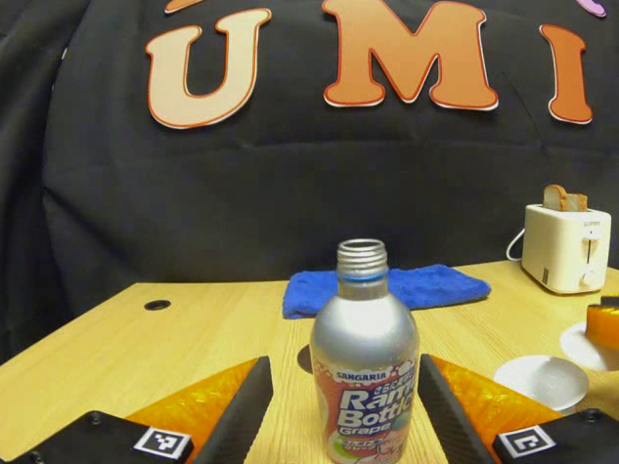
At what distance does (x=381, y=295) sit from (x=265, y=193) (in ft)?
1.43

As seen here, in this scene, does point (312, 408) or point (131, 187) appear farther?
point (131, 187)

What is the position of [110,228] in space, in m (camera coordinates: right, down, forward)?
(-0.415, -0.009, 0.554)

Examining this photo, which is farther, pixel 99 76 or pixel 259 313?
pixel 99 76

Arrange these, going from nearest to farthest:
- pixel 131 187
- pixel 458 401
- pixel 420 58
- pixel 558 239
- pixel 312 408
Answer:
pixel 458 401
pixel 312 408
pixel 558 239
pixel 420 58
pixel 131 187

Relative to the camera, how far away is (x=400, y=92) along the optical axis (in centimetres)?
48.2

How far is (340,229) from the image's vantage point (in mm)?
561

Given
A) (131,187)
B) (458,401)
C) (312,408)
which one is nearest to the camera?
(458,401)

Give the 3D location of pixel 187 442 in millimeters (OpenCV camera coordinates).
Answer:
(-39, 71, 69)

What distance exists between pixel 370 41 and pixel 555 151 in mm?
456

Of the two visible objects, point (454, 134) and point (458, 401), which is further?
point (454, 134)

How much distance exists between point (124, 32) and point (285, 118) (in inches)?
20.39

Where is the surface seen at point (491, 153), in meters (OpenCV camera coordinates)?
(0.340, -0.169, 0.501)

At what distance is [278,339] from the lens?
359 mm

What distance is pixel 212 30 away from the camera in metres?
0.50

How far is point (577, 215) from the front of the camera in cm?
36.9

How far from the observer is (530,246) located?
494mm

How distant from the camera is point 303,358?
1.037 feet

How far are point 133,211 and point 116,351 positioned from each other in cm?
33.5

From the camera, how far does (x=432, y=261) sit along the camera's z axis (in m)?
0.57

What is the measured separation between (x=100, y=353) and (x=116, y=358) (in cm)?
3.4

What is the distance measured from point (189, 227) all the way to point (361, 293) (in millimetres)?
494

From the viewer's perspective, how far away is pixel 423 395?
4.91 inches
